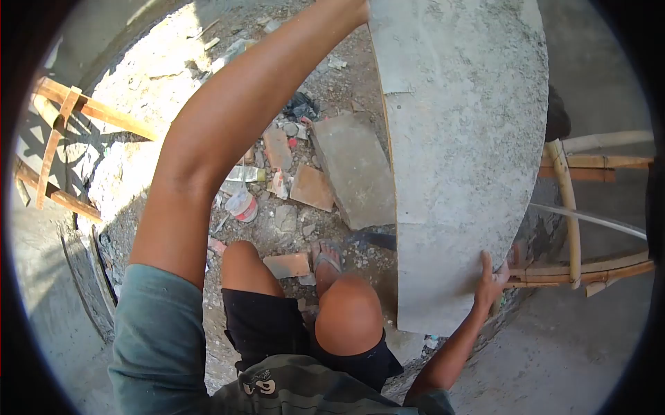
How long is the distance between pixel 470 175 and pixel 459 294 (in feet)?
1.179

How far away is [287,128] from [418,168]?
1.749ft

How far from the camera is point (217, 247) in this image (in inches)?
26.80

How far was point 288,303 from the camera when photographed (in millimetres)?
520

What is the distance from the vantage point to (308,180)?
69.9 centimetres

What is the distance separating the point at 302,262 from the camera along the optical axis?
2.239 ft

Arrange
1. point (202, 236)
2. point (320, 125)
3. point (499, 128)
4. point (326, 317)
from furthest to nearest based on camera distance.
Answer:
point (320, 125) > point (326, 317) > point (499, 128) > point (202, 236)

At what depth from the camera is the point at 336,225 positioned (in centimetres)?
75.1

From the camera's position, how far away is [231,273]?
454 mm

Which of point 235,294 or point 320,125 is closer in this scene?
point 235,294

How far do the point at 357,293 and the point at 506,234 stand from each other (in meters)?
0.286

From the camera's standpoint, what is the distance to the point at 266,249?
2.342 ft

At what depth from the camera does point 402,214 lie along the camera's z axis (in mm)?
367

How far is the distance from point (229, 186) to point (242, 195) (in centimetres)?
5.7

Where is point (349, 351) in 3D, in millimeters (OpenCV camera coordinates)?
(18, 220, 282)

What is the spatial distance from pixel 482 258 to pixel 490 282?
0.053 metres

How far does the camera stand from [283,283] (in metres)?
0.725

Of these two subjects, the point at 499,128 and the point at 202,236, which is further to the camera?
the point at 499,128

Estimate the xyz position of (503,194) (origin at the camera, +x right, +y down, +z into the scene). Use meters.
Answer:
(0.258, -0.026, 0.260)

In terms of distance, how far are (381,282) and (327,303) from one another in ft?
1.705

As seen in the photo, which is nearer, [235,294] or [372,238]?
[235,294]

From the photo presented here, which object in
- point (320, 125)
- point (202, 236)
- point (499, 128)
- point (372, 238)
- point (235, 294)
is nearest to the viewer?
point (202, 236)

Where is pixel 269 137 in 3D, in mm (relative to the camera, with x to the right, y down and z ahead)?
(-227, -243, 653)
